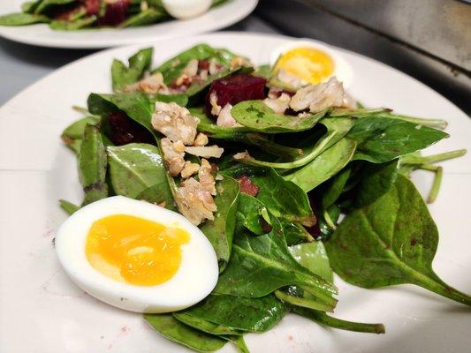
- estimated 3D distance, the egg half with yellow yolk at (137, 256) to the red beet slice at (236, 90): 0.085 meters
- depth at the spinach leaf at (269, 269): 0.238 meters
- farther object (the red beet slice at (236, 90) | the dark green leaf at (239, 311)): the red beet slice
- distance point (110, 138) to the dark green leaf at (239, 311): 0.099 meters
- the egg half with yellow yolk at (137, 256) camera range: 0.231 meters
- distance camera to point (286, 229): 0.251 meters
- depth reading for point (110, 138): 0.285 meters
